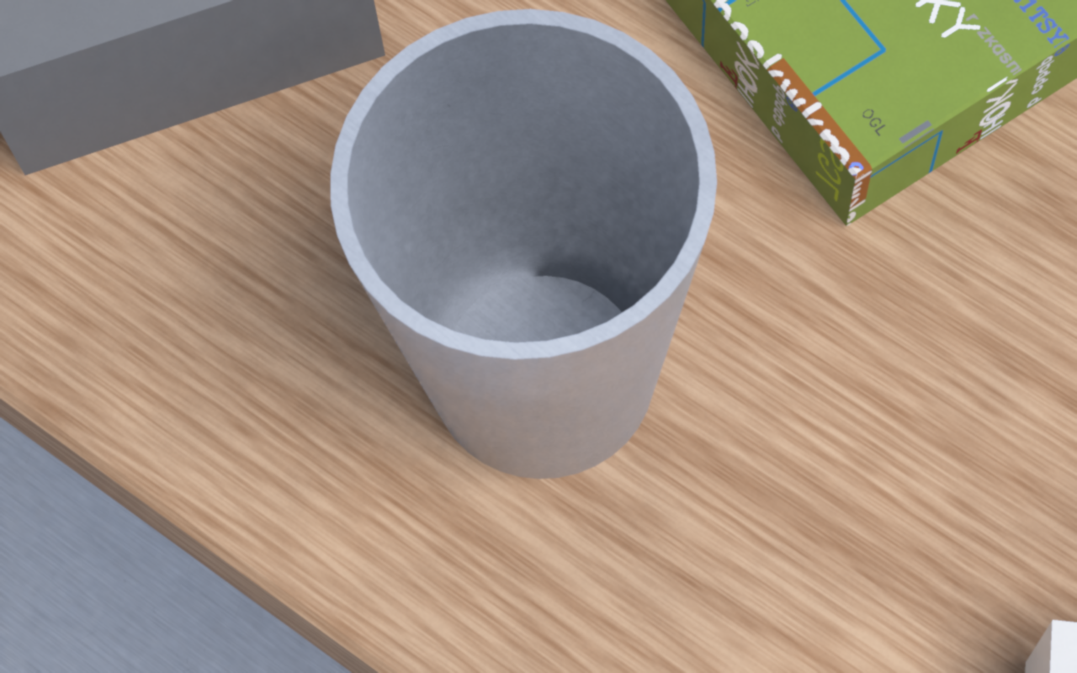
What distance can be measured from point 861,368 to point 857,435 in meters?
0.015

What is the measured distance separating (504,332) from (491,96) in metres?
0.073

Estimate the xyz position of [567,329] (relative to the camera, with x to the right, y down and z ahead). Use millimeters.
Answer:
(6, -2, 503)

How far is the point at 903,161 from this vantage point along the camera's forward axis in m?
0.499

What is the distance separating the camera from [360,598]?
0.487 metres

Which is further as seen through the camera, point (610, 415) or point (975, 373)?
point (975, 373)

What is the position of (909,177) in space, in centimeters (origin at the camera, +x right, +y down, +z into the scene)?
(8.0, -3.4, 51.1)

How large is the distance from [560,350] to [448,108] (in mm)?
64

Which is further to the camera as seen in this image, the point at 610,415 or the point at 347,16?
the point at 347,16

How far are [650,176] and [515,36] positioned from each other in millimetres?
40

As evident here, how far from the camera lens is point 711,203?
0.412 metres

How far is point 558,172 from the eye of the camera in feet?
1.541

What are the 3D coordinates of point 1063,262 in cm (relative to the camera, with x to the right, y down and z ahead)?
(11.4, -1.6, 50.9)

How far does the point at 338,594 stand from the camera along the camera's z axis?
487 millimetres

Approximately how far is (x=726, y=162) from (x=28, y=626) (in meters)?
0.854

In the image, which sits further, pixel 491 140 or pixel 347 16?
pixel 347 16

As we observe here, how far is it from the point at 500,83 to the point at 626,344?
0.061 m

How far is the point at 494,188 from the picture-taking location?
474mm

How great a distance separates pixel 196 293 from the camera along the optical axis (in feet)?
1.686

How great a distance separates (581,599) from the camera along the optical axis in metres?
0.485

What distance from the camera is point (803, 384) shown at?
19.71 inches
